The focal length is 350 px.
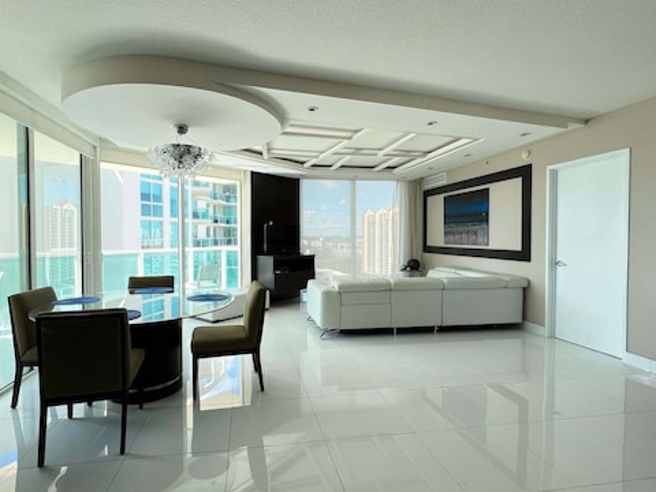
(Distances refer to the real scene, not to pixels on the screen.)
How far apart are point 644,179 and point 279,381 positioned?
4.12 metres

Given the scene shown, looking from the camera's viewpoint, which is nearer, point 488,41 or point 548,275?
point 488,41

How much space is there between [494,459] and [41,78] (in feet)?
14.5

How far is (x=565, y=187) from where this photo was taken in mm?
4812

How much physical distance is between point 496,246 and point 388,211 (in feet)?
9.00

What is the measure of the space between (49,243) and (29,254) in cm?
52

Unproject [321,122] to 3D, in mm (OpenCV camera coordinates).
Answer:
(-87, -1383, 3951)

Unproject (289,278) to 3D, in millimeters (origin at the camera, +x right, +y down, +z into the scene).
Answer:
(-785, 623, 6813)

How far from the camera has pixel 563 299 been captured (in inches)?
190

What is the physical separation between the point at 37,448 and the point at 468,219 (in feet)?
21.2

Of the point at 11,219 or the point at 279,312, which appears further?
the point at 279,312

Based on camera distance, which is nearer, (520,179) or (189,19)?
(189,19)

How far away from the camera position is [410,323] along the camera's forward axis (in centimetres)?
485

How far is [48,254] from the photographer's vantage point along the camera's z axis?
368cm

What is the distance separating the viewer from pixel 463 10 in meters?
2.24

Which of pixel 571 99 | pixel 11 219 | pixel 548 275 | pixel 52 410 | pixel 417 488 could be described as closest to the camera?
pixel 417 488

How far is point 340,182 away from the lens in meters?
7.90

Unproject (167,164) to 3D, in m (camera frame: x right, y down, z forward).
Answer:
(-1.62, -0.82, 3.41)

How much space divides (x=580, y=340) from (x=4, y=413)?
19.4 ft

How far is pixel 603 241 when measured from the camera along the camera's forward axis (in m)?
4.33

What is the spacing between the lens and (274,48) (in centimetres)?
259

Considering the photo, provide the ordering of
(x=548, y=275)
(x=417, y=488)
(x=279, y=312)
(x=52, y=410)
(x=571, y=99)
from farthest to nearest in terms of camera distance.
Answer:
(x=279, y=312) > (x=548, y=275) > (x=571, y=99) > (x=52, y=410) > (x=417, y=488)

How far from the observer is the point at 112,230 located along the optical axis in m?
5.08
